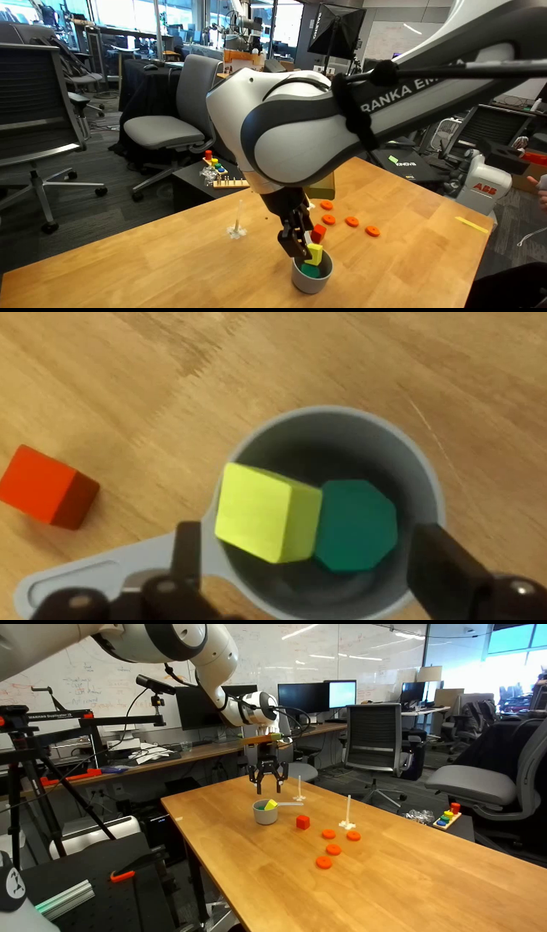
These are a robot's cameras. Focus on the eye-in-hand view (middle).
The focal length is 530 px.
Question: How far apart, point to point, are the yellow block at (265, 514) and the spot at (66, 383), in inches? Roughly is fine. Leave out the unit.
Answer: 6

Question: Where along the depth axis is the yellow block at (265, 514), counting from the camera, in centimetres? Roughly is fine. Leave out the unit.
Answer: 19

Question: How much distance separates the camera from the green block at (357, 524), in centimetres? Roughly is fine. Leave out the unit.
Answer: 22

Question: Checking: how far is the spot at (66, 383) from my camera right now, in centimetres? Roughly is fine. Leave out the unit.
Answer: 28

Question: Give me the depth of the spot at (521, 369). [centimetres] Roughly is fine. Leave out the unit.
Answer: 28

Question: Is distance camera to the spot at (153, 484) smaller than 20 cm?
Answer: No

